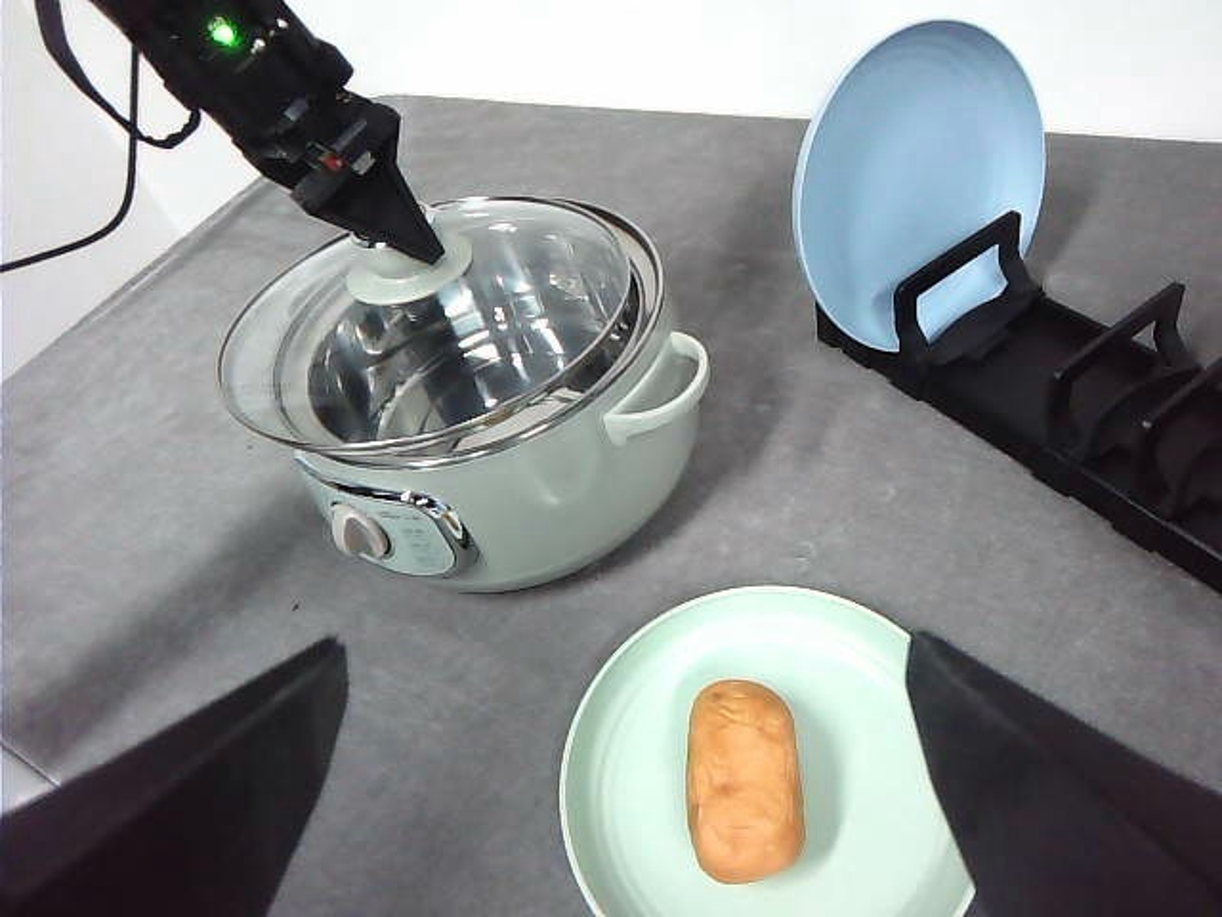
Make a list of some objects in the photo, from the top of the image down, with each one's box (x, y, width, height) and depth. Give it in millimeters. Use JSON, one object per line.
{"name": "light blue plate", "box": [792, 21, 252, 331], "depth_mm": 559}
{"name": "light green electric pot", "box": [220, 199, 488, 391], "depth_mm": 428}
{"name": "black dish rack", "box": [817, 212, 405, 380], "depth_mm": 503}
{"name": "light green plate", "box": [559, 586, 413, 331], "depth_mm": 396}
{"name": "brown bread roll", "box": [687, 680, 119, 203], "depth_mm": 372}

